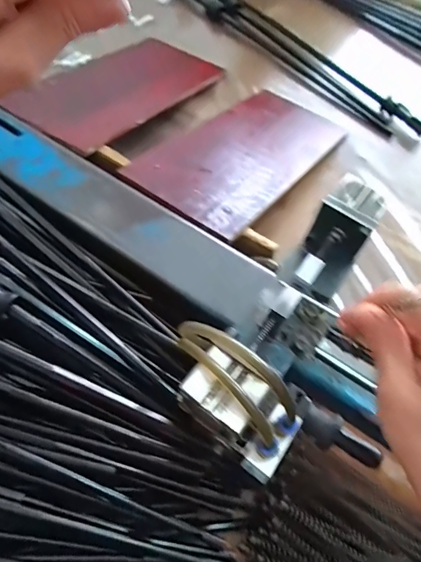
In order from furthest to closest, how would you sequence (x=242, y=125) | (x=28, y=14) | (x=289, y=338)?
(x=242, y=125) > (x=289, y=338) > (x=28, y=14)

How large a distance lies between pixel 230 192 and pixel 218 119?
0.548 feet

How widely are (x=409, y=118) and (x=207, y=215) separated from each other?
1.427 feet

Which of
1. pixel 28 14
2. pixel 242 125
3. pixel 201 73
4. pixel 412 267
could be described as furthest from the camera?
pixel 201 73

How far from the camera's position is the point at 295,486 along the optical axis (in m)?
0.37

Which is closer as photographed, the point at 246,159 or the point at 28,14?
the point at 28,14

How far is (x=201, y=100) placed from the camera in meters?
0.68

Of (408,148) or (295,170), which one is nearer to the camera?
(295,170)

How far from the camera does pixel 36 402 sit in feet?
1.14

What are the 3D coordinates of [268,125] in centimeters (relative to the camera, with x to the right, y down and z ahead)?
(9.0, -24.1, 62.7)

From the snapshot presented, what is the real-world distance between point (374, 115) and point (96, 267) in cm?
56.2

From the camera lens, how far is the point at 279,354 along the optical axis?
1.174 feet

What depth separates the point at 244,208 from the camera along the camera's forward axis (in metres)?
0.49

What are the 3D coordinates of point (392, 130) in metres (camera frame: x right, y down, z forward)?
(0.311, -0.256, 0.688)

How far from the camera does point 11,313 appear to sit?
0.34 m

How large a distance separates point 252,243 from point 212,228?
0.05 m

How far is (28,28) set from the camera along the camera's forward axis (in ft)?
0.56

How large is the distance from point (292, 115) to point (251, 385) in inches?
20.41

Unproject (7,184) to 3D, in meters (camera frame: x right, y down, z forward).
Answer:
(-0.227, -0.108, 0.452)

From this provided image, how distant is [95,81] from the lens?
2.034 ft

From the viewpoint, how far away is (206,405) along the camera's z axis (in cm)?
27.8

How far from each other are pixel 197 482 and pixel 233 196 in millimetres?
322
